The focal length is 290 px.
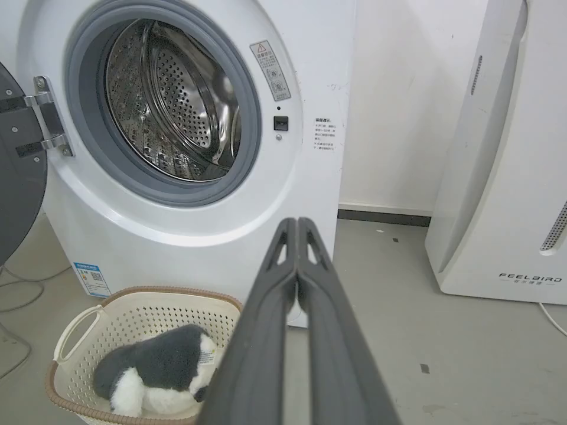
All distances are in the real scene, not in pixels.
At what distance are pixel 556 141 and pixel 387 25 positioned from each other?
0.498 metres

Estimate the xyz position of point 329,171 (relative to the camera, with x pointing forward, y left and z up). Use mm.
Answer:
(444, -71, 63)

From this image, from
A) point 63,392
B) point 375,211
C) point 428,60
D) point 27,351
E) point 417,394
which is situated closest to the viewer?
point 63,392

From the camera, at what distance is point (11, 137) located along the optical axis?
0.454 meters

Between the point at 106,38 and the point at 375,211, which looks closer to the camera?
the point at 106,38

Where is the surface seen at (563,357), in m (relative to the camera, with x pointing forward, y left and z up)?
(0.589, -0.613, -0.319)

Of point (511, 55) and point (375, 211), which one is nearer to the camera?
point (511, 55)

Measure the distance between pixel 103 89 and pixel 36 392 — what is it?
1.993ft

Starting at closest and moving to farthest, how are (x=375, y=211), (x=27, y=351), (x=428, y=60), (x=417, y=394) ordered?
(x=417, y=394)
(x=27, y=351)
(x=428, y=60)
(x=375, y=211)

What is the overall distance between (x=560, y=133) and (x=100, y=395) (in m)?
0.924

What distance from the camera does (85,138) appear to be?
52.1 cm

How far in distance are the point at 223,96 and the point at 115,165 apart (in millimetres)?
377

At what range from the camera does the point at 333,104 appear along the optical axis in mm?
393

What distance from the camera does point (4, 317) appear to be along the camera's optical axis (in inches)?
28.64

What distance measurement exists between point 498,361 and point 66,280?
44.27 inches

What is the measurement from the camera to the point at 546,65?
17.10 inches

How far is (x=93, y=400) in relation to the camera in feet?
1.625

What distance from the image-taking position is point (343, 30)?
34.7cm

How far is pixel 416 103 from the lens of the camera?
0.823 meters

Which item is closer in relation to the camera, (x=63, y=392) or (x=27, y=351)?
(x=63, y=392)

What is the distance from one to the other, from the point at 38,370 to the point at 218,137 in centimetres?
70.0

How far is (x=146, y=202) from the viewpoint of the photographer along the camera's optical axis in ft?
1.863

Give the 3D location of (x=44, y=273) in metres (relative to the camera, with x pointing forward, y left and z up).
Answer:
(0.869, 0.719, -0.182)
